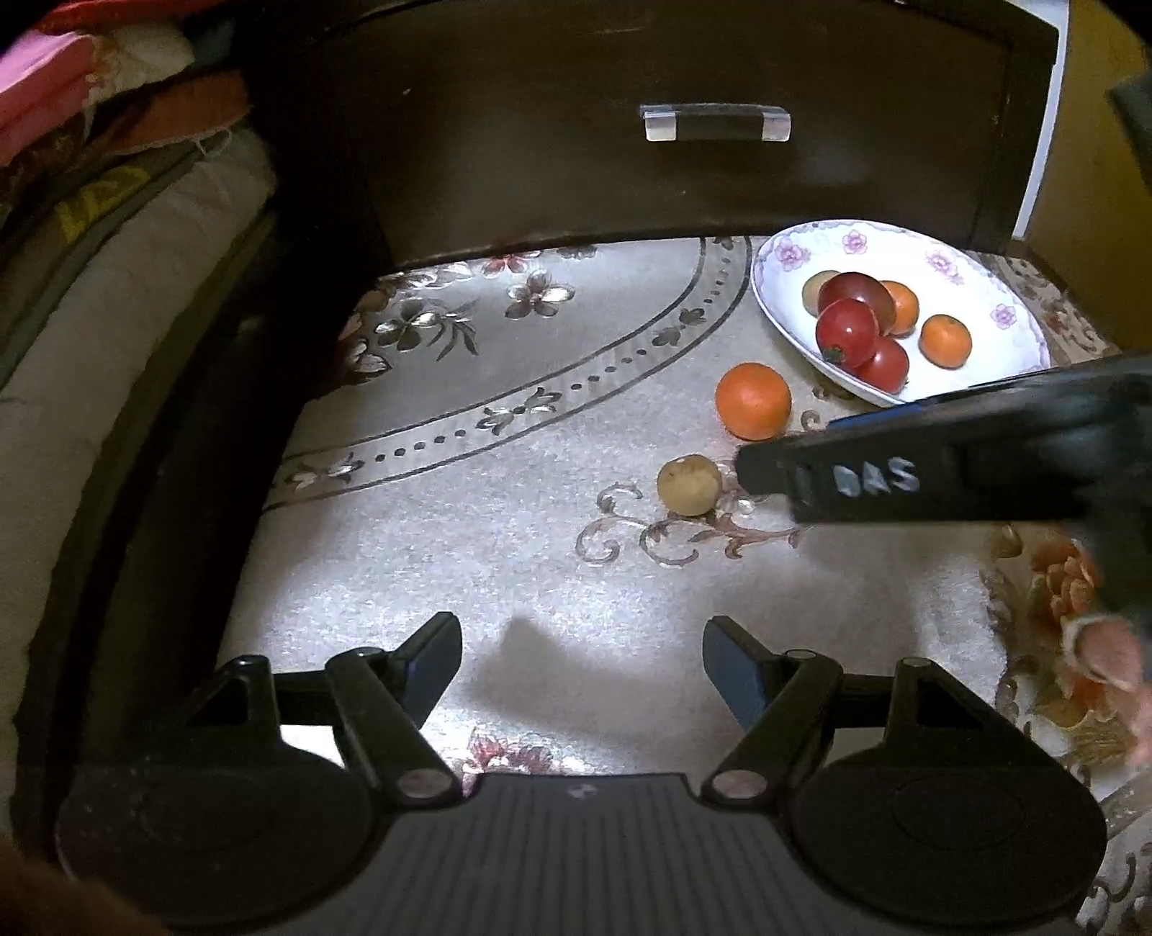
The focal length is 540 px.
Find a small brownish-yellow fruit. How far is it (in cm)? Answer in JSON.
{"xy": [690, 485], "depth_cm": 19.9}
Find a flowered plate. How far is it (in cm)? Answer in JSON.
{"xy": [1009, 345], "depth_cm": 22.6}
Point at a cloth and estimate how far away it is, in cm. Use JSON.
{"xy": [181, 216], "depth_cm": 18.8}
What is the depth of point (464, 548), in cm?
21.5
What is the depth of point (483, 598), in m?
0.200
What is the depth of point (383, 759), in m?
0.063
